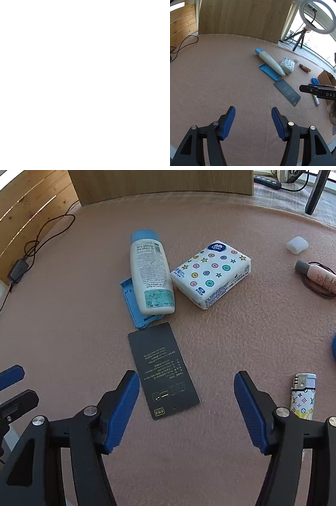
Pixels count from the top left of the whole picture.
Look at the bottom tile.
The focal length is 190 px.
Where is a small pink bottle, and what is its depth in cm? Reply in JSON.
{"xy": [324, 278], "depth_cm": 16.4}
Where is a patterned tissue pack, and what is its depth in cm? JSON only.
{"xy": [211, 273], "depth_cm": 18.5}
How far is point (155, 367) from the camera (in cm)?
18.7
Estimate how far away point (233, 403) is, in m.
0.15
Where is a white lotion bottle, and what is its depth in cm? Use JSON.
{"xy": [151, 275], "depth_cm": 20.1}
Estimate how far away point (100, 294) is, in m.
0.25
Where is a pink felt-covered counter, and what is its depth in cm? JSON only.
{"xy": [247, 214], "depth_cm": 26.0}
